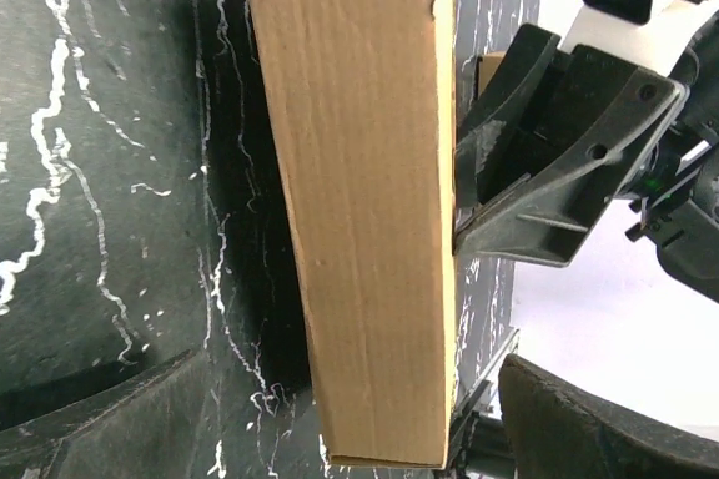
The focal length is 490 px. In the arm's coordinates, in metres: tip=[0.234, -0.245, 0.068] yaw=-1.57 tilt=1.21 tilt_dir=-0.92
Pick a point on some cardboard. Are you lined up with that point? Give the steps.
Cardboard: at (358, 71)
Where the gripper would land if it went straight down: (213, 338)
Offset right in the picture ≈ 0.003 m
Offset up in the picture ≈ 0.082 m
Picture right, in the arm's axes = (cos(yaw), sin(yaw)) = (cos(-1.57), sin(-1.57)) = (0.001, -1.000)
Picture up, in the arm's axes = (-sin(yaw), cos(yaw)) = (1.000, 0.001)
Move = offset right · picture right + offset up · picture up = 0.003 · (0.001, -1.000) + 0.082 · (1.000, 0.001) = (0.082, -0.003) m
Target = tip + move = (0.234, -0.245) + (0.082, -0.003) = (0.316, -0.248) m
Length of the move = √(0.082² + (-0.003)²) = 0.082 m
Lined up (within 0.02 m)? 0.082 ≥ 0.02, so no
